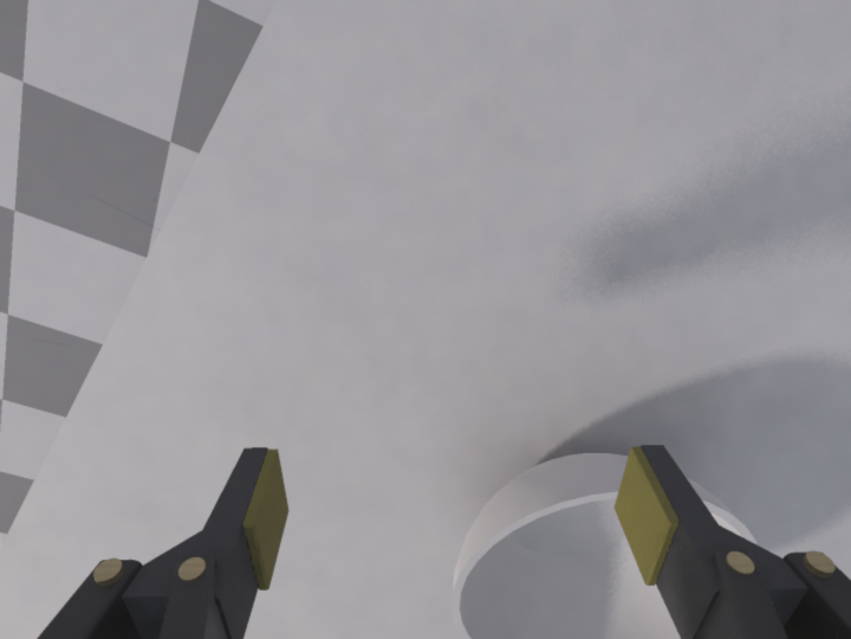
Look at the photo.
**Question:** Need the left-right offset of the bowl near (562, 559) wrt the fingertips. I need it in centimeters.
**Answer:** The left-right offset of the bowl near (562, 559) with respect to the end effector is 5.5 cm right.

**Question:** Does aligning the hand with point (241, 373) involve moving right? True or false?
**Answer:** False

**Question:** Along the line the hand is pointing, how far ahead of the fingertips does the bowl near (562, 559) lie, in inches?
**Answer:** The remaining forward travel before the fingers are even with the bowl near (562, 559) is 2.1 in.

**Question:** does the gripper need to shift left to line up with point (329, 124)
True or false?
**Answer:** True

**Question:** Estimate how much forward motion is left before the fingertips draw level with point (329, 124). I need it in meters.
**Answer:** Ignoring sideways offset, point (329, 124) is ahead of the fingertips along the gripper's axis by 0.061 m.

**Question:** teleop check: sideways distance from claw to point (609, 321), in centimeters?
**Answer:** Compared with the fingertips, point (609, 321) sits off to the side by 5.8 cm right.

